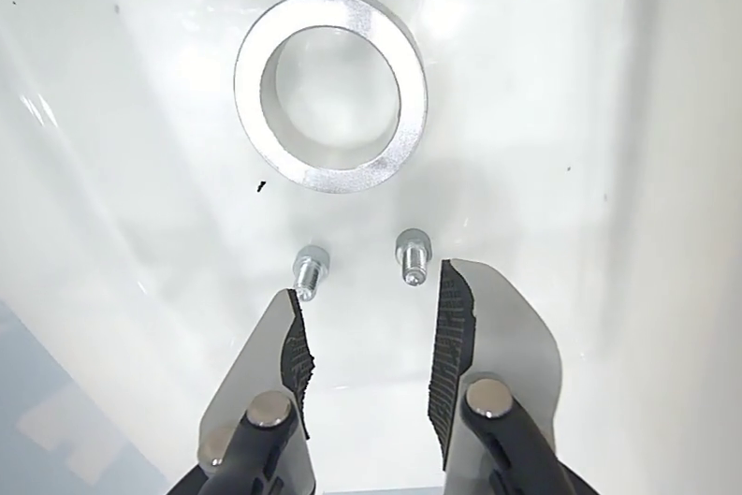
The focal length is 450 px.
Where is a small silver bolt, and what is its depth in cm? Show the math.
Pixel: (414, 250)
Endpoints: (414, 228), (414, 285)
Size in pixels = 285 − 228 = 57 px
Physical size ≈ 2.0 cm
Distance = focal length × physical size ÷ size in pixels = 450 × 2.0 ÷ 57 = 15.8 cm
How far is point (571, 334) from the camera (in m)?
0.181
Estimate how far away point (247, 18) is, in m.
0.117
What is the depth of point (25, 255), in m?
0.167
